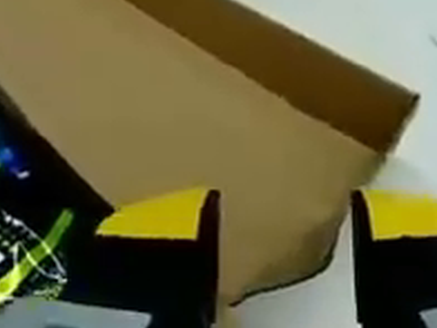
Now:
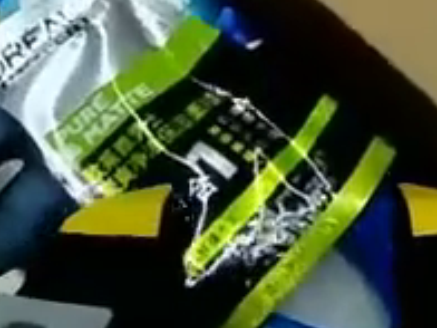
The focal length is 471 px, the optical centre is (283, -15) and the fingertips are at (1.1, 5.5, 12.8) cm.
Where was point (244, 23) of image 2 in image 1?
[17, 159]
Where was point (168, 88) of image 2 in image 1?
out of view
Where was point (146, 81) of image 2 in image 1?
out of view
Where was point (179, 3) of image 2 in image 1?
out of view
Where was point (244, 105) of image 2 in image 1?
[11, 217]
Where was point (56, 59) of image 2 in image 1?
out of view
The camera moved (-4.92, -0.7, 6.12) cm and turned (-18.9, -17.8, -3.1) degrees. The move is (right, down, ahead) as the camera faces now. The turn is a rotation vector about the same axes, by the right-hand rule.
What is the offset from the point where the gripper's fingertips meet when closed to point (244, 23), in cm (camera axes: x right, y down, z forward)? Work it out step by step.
Match in image 1: (17, 159)
Lens distortion: too large to triangulate
Estimated depth ≈ 17.8 cm
Right of the camera = (x − centre x) × depth ÷ focal length = (244 − 283) × 17.8 ÷ 471 = -1.5 cm
Down from the camera = (y − centre y) × depth ÷ focal length = (23 − (-15)) × 17.8 ÷ 471 = 1.4 cm
From the fingertips = (right, down, depth) − fingertips = (-1.5, 1.4, 17.8) − (1.1, 5.5, 12.8) = (-2.6, -4.1, 5.0) cm
Is that point where the fingertips would close? no
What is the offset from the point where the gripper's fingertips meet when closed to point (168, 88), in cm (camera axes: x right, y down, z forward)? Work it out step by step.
Match in image 1: out of view, so can't triangulate
Estimated depth ≈ 15.7 cm
Right of the camera ≈ -4.0 cm
Down from the camera ≈ 3.6 cm
From the fingertips = (right, down, depth) − fingertips = (-4.0, 3.6, 15.7) − (1.1, 5.5, 12.8) = (-5.1, -1.9, 2.9) cm
Is that point where the fingertips would close? no
